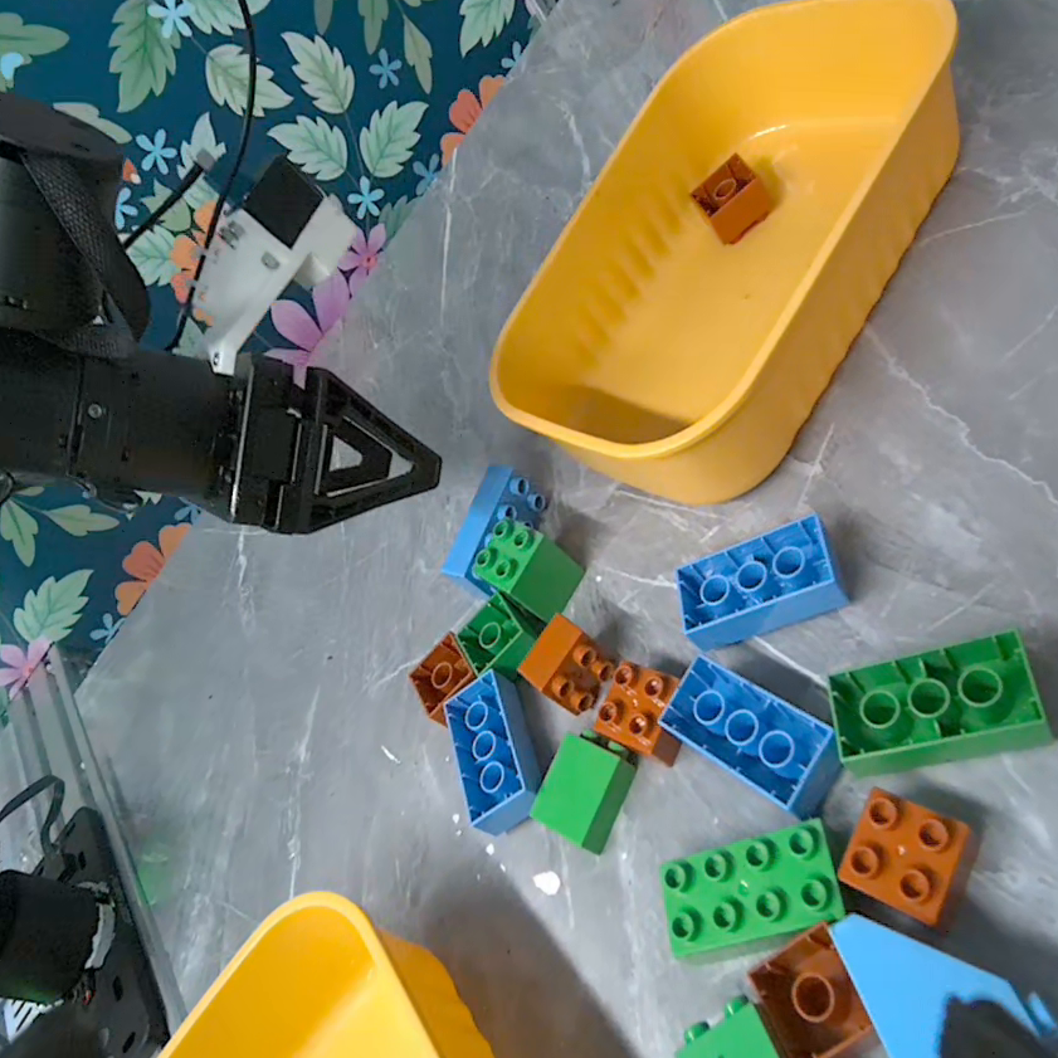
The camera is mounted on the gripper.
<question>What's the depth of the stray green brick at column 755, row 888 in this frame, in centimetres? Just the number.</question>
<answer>29.2</answer>
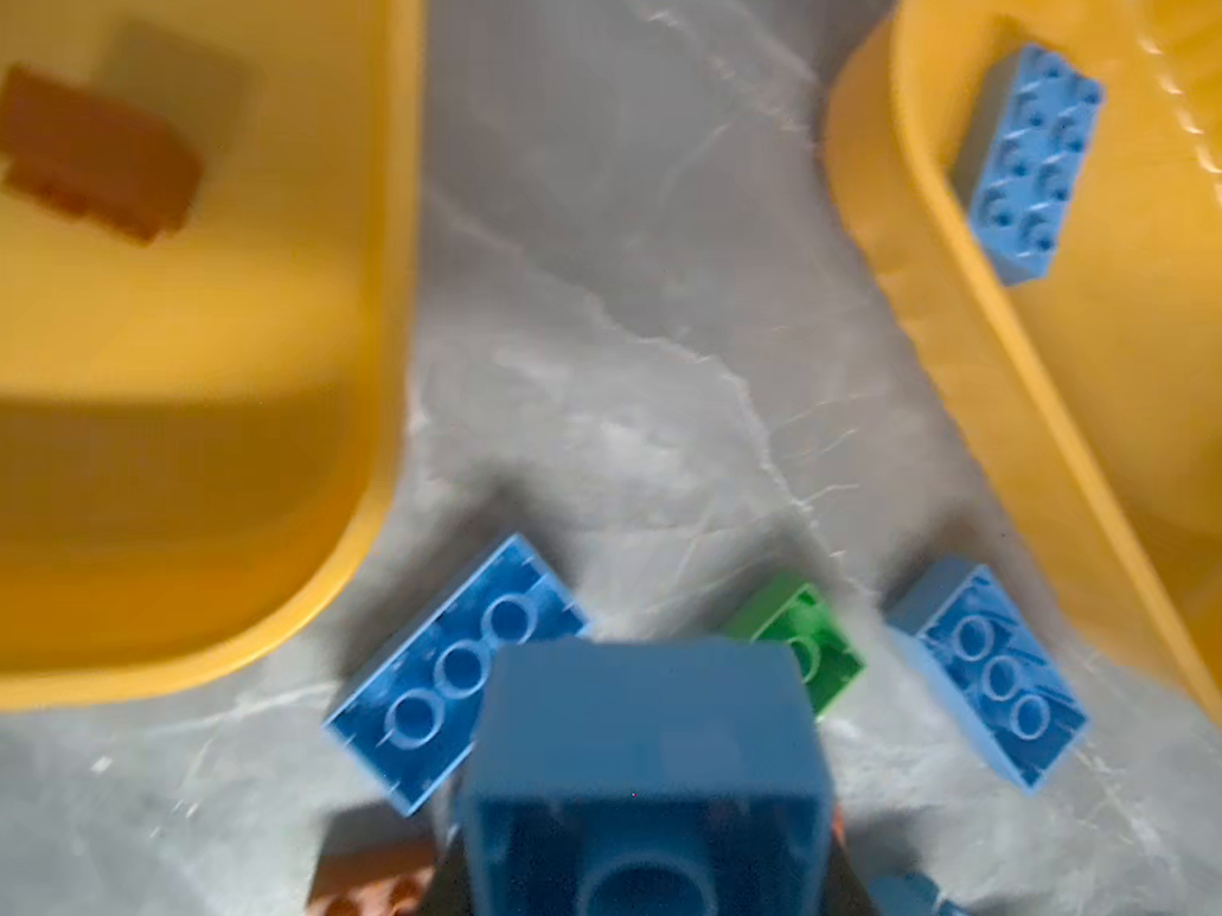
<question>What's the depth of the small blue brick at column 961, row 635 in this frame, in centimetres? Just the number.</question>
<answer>25.3</answer>
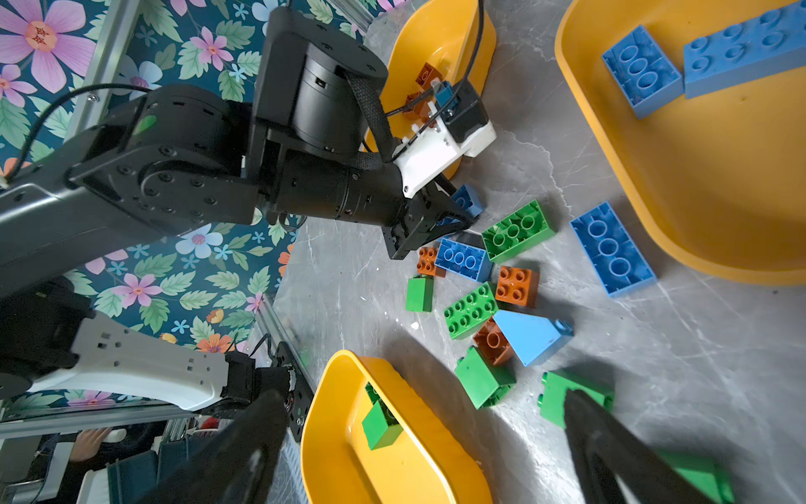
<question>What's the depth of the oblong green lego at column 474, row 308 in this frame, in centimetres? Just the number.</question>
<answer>28.2</answer>
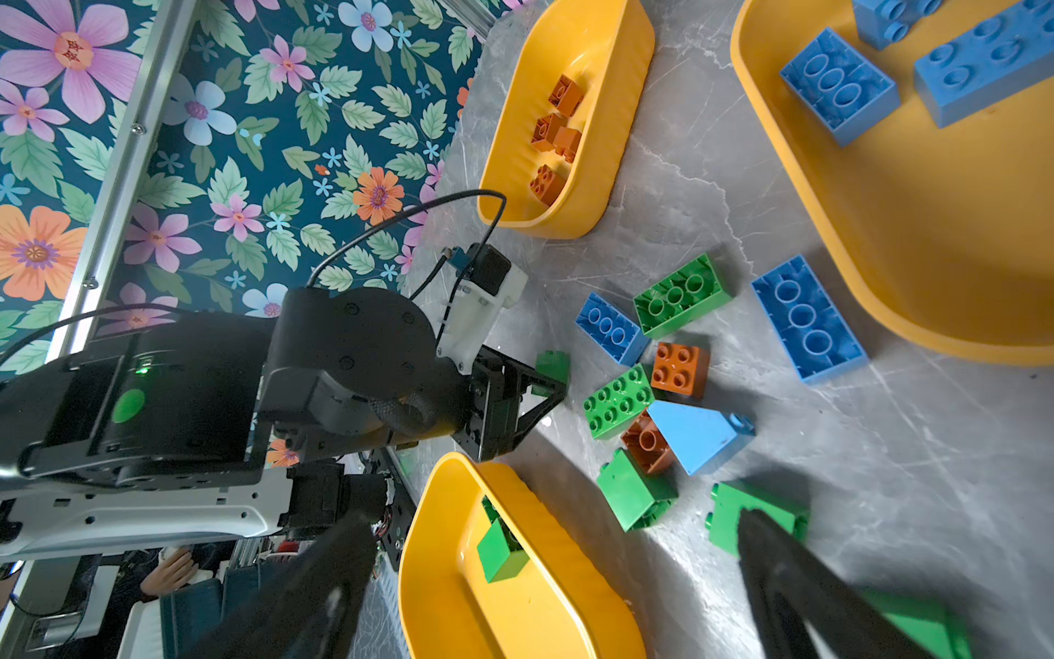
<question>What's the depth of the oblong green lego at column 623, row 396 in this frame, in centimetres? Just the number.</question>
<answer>28.2</answer>
